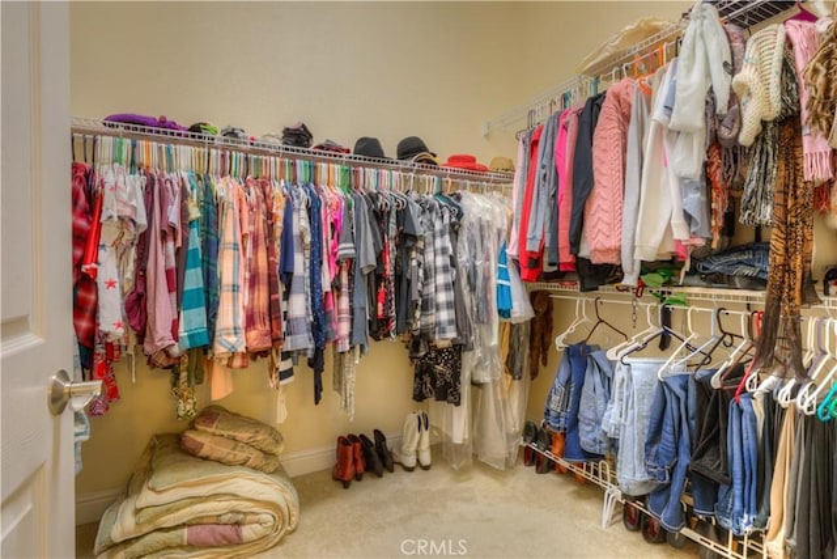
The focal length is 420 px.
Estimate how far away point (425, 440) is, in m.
2.373
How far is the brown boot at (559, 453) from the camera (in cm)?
219.5
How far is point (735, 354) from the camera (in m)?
1.453
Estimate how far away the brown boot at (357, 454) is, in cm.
223.4
